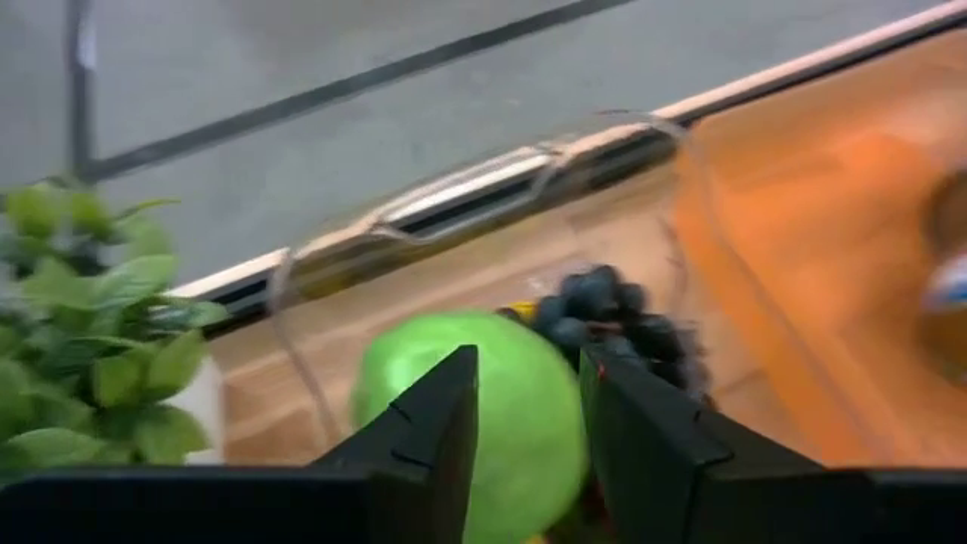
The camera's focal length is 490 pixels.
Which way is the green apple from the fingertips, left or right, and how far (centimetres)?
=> right 0.3 cm
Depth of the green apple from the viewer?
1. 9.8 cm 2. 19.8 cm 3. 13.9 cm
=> 3
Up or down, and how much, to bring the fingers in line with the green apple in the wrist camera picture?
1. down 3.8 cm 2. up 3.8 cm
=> 1
